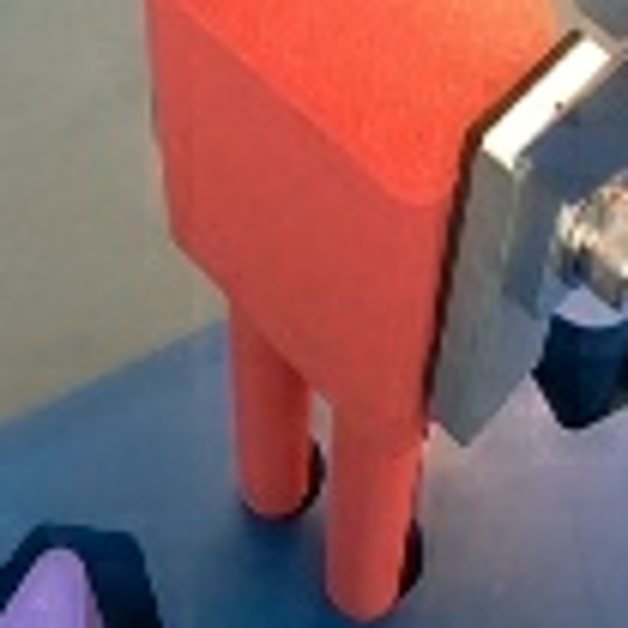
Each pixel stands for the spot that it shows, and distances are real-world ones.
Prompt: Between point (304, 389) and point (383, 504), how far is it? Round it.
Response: Between point (383, 504) and point (304, 389), the distance is 3 cm.

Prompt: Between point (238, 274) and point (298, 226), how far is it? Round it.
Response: Between point (298, 226) and point (238, 274), the distance is 2 cm.

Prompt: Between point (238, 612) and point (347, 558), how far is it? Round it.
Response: Between point (347, 558) and point (238, 612), the distance is 3 cm.

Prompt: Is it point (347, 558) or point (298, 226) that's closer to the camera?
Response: Of point (298, 226) and point (347, 558), the one nearer the lens is point (298, 226).

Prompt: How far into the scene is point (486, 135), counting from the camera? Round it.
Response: The camera is separated from point (486, 135) by 11 cm.

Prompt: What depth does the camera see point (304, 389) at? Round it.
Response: Point (304, 389) appears at a camera distance of 19 cm.

